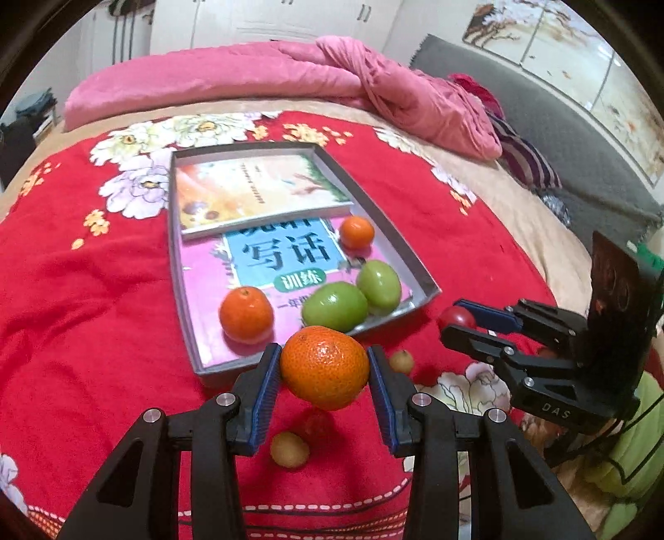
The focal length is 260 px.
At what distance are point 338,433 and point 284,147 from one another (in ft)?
1.234

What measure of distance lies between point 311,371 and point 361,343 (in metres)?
0.123

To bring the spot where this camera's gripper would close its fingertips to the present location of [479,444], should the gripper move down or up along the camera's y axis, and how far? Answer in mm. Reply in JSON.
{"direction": "down", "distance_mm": 17}

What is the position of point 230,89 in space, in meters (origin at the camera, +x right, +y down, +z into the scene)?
(-0.251, -0.504, 0.488)

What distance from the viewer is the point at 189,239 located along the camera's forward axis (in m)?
0.225

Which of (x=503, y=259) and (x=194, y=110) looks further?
(x=194, y=110)

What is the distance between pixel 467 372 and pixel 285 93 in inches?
30.28

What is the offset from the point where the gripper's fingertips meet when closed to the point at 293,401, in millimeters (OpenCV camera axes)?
(-24, 52, 45)

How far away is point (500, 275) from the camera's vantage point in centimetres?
33.2

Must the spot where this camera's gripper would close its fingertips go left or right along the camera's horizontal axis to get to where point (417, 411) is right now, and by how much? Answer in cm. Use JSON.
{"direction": "right", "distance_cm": 3.0}

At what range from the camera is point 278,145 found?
1.131 ft

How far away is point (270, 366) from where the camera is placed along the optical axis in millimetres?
99

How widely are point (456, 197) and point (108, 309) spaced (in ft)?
1.788

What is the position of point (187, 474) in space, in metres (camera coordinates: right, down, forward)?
(-0.094, 0.128, 0.118)

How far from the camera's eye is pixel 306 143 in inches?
14.21

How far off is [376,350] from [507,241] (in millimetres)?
441

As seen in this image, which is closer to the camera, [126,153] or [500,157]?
[126,153]

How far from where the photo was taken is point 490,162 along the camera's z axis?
0.818 meters

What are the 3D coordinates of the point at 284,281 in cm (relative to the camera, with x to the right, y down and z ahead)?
(-3.9, -0.2, 23.1)

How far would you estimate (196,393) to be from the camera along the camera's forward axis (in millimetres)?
154

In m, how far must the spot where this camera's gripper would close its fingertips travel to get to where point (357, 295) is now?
0.074

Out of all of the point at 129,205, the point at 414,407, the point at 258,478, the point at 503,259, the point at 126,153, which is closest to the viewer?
the point at 414,407

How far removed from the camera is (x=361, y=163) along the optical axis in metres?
0.398

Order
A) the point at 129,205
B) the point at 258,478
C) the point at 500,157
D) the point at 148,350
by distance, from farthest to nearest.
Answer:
the point at 500,157 > the point at 129,205 > the point at 148,350 > the point at 258,478

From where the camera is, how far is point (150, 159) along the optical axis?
27.7 cm

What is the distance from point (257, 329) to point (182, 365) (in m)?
0.067

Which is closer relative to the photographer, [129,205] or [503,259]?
[129,205]
